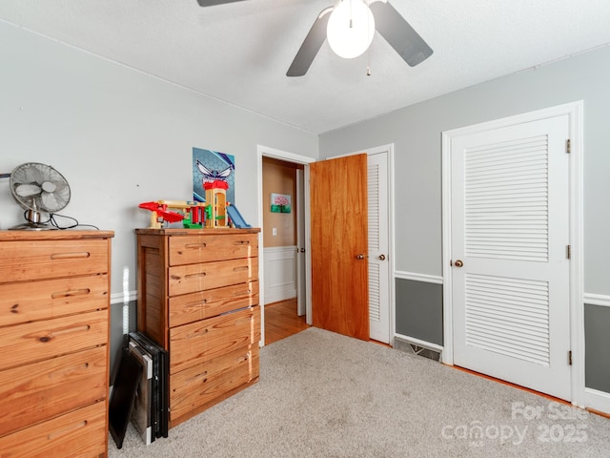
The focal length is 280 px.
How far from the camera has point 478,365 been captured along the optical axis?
234 cm

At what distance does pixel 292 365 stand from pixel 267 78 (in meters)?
2.44

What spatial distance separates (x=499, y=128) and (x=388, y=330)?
2.11 metres

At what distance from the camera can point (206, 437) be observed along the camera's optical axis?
5.41 feet

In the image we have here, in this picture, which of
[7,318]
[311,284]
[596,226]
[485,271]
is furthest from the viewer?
[311,284]

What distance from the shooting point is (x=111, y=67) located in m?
1.96

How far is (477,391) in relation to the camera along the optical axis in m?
2.08

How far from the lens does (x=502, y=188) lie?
2.21m

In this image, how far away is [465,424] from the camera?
5.71 feet

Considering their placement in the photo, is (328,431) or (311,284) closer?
(328,431)

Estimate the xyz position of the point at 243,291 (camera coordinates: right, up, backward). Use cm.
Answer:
(-48, -48, -215)

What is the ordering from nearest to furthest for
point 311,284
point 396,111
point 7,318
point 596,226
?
point 7,318
point 596,226
point 396,111
point 311,284

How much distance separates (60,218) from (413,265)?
9.26 ft

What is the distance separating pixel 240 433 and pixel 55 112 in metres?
2.30

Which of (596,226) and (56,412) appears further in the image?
(596,226)

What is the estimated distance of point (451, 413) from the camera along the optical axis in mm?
1839

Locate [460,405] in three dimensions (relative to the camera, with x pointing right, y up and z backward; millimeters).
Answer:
(1078, -1223, -1915)

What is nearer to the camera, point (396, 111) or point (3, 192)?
point (3, 192)

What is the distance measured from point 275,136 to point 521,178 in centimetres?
229

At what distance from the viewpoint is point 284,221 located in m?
4.70

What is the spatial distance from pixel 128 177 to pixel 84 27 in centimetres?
91

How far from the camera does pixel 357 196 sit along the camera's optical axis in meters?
3.02

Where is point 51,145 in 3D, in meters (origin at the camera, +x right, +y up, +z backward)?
(-1.58, 0.52, -1.73)
